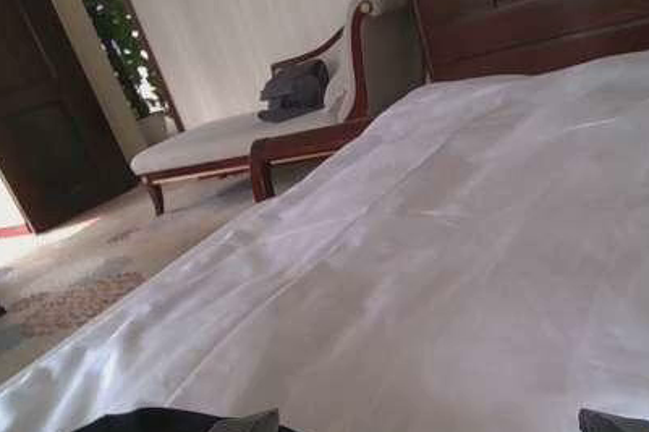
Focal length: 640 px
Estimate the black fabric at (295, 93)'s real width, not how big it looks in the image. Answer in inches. 9.8 inches.
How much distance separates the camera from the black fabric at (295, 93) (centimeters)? 331.4 centimeters.
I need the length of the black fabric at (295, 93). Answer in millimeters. 357 millimeters.
